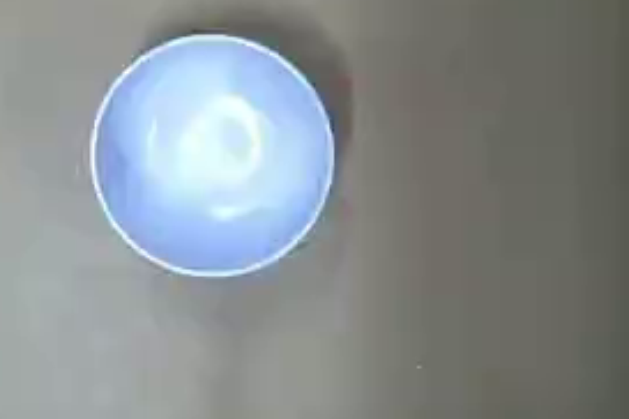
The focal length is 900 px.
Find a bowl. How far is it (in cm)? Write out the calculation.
Location: (213, 136)
Edges: (91, 155), (332, 155)
Size in pixels = 332 − 91 = 241 px
Actual size ≈ 13.8 cm
Distance = focal length × actual size / size in pixels = 900 × 13.8 / 241 = 51.5 cm
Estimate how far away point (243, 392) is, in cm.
56.6
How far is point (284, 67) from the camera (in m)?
0.50
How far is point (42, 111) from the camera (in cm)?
54.2
